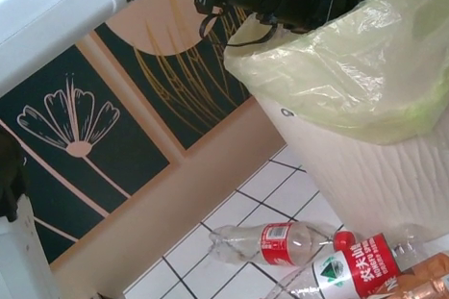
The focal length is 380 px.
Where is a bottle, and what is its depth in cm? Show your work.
Location: (285, 244)
Edges: (282, 223), (282, 264)
Apparent span = 264 - 223 = 41 px
Real span ≈ 5.7 cm
Depth = focal length × real span / apparent span = 380 × 5.7 / 41 = 52.8 cm
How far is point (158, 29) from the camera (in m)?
0.735
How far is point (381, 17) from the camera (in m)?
0.288
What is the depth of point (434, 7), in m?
0.287
